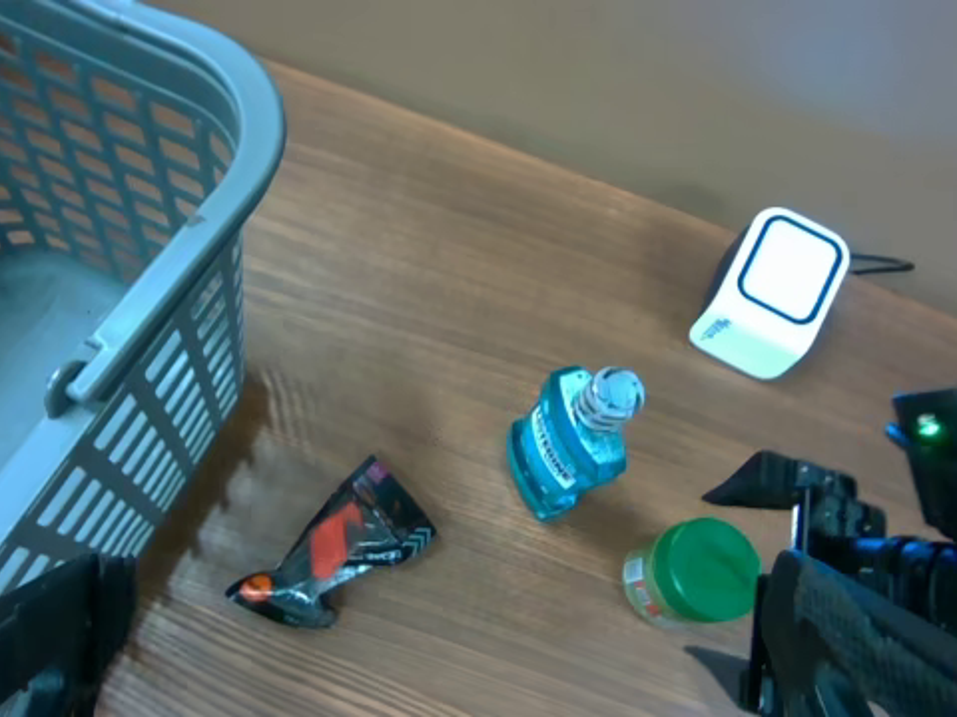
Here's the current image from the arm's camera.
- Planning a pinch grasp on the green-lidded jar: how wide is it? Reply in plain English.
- The real-world width of the green-lidded jar is close to 8.9 centimetres.
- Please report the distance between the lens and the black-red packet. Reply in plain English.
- The camera is separated from the black-red packet by 46.4 centimetres.
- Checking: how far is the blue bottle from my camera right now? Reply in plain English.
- From the lens, the blue bottle is about 40.7 centimetres away.
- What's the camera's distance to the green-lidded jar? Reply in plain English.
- The camera depth at the green-lidded jar is 41.7 centimetres.
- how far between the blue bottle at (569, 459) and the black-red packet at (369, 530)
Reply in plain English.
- In the real scene, the blue bottle at (569, 459) and the black-red packet at (369, 530) are separated by 15.6 centimetres, point to point.
